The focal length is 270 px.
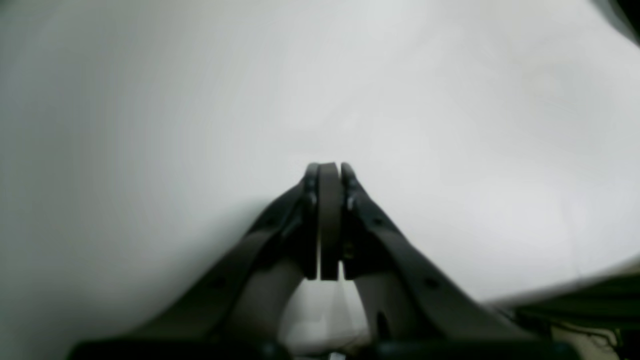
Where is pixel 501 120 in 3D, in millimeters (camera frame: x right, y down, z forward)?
(114, -40, 175)

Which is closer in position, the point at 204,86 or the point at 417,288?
the point at 417,288

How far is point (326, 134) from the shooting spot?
0.588 ft

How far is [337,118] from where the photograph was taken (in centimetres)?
18.2

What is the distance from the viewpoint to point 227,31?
205 millimetres

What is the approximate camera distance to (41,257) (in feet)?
0.51

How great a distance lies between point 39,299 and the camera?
15.0 cm

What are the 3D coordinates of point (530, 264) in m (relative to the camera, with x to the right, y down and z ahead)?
(0.113, 0.045, 0.148)

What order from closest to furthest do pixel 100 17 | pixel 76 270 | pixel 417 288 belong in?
pixel 417 288 < pixel 76 270 < pixel 100 17

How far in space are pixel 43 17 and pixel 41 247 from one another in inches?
7.66

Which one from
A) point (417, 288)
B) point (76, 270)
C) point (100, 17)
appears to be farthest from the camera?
point (100, 17)

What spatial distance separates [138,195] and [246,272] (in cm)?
14.3

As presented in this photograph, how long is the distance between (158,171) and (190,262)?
0.06 m

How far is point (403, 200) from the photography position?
0.17m

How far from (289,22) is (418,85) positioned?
0.356ft

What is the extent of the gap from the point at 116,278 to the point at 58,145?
10.2 centimetres

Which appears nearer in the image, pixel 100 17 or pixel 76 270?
pixel 76 270

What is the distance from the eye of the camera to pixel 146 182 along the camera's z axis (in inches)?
6.75

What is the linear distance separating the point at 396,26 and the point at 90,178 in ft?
0.76

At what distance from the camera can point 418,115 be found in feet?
0.59

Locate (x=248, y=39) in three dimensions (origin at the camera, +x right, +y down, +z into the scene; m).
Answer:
(-0.057, -0.107, 0.202)

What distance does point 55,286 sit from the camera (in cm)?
15.2
